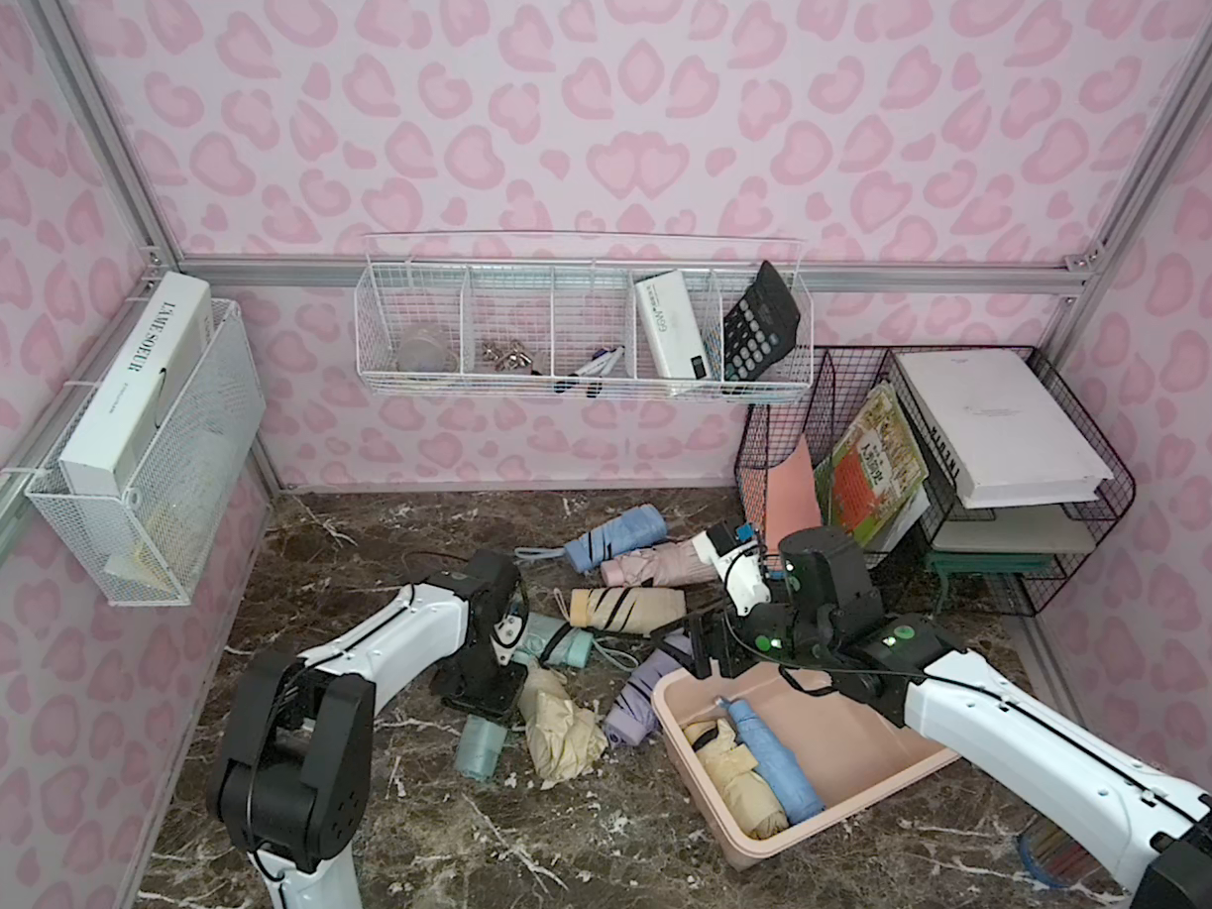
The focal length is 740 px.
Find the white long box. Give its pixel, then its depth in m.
(101, 455), 0.664 m
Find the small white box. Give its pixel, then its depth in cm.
(670, 312), 92.9 cm
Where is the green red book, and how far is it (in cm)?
(877, 467), 103.1 cm
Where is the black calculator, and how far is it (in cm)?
(758, 329), 93.5 cm
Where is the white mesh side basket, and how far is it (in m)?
(132, 495), 0.697 m
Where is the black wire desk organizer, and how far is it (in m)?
(990, 463), 0.915 m
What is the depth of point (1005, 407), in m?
0.981
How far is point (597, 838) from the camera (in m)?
0.868
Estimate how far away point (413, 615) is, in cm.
63.5
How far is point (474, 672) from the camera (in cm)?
79.3
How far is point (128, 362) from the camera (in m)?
0.720
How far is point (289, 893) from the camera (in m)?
0.551
